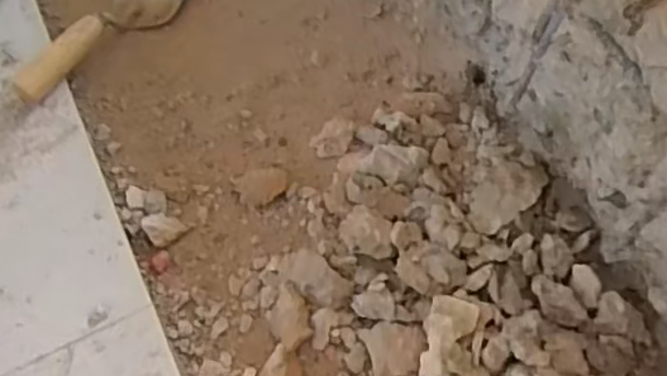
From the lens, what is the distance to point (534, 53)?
620 mm

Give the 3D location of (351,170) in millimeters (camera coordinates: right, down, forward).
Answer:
(17, -18, 727)

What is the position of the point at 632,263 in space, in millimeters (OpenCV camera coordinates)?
(249, 63, 630)

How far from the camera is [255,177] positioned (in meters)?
0.739

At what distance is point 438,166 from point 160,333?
0.309 metres

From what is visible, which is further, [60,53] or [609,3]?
[60,53]

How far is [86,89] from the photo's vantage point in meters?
0.802

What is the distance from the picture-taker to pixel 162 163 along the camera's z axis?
2.469 feet

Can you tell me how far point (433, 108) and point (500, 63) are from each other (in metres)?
0.084

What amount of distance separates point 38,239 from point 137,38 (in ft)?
0.870

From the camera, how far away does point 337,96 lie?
776mm

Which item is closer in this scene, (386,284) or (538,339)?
(538,339)

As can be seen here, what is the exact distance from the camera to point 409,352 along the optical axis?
2.059ft

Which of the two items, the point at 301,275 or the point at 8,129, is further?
the point at 8,129

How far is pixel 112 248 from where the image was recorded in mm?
692

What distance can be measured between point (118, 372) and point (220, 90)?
0.314 meters

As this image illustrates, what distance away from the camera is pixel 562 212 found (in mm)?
679

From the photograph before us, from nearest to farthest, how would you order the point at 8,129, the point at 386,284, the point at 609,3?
the point at 609,3 < the point at 386,284 < the point at 8,129

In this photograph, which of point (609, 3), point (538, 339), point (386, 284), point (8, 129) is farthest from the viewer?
point (8, 129)

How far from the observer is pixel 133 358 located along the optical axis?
25.31 inches

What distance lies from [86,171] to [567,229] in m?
0.463

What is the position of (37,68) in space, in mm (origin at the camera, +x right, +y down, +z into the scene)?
(-310, -124, 739)

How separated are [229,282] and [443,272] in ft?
0.667
